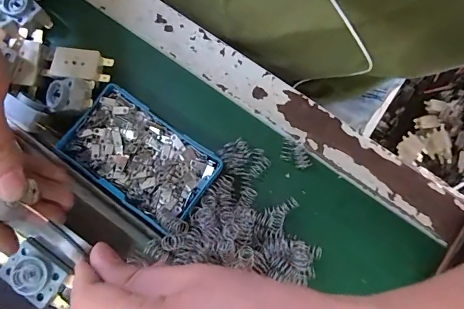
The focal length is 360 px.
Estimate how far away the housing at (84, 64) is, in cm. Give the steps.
Edges: (52, 60), (112, 65)
Actual size ≈ 5.2 cm
Size in pixels = sqrt((112 - 52)^2 + (65 - 60)^2) = 60 px
Distance = focal length * actual size / size in pixels = 360 * 5.2 / 60 = 31.2 cm
